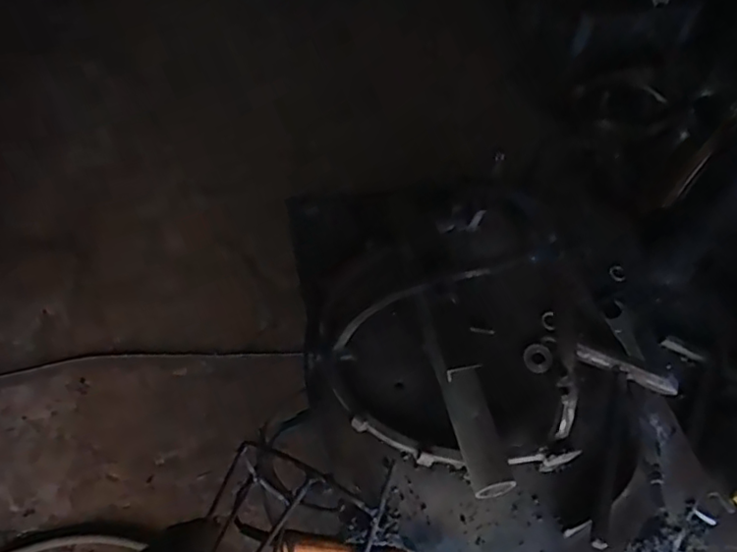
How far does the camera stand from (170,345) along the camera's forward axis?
1524mm

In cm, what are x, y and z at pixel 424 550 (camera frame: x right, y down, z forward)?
(4.2, 20.9, 46.9)

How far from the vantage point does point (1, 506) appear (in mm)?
1271

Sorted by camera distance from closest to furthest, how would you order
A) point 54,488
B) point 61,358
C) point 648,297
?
point 648,297 < point 54,488 < point 61,358

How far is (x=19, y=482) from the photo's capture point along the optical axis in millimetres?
1297

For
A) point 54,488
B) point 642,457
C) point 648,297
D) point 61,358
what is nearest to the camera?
point 642,457

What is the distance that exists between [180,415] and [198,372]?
0.10m

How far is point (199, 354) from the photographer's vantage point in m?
1.52

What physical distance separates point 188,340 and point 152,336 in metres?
0.09

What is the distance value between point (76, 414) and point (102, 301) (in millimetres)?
278

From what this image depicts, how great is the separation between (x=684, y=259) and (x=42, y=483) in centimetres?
129.5

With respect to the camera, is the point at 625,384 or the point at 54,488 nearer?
the point at 625,384

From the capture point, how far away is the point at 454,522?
48.1 centimetres

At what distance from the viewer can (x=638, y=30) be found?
210.0 centimetres

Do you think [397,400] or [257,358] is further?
[257,358]

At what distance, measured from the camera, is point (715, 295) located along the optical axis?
639 millimetres

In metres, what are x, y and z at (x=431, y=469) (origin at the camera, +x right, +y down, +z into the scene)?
(0.051, 0.157, 0.500)

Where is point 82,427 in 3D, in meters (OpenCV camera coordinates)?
(-0.634, 0.336, 1.362)

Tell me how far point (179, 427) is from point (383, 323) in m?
0.98

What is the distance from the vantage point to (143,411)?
1387 millimetres

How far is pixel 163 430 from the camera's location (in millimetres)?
1373

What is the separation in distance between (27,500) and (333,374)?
1.06 m
